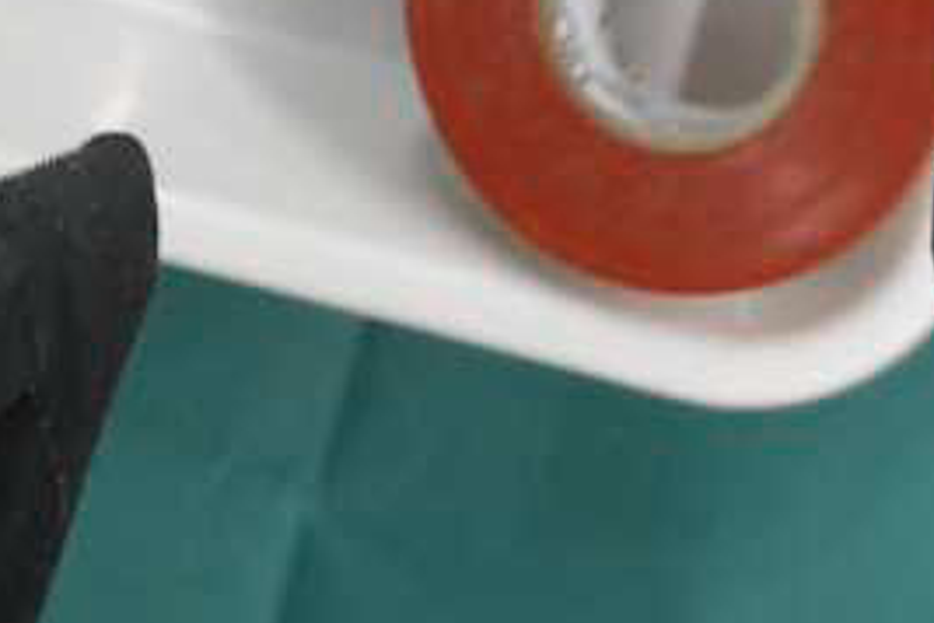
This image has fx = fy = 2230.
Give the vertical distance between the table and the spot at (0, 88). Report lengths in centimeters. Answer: 1.9 centimetres
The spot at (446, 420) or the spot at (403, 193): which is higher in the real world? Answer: The spot at (403, 193)
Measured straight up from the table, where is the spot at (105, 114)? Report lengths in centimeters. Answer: 1.8 centimetres
